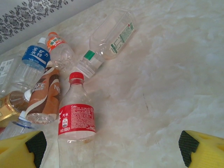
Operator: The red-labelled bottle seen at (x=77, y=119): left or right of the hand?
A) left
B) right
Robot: A)
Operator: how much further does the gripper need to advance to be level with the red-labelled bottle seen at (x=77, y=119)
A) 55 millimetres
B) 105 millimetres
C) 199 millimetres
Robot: B)
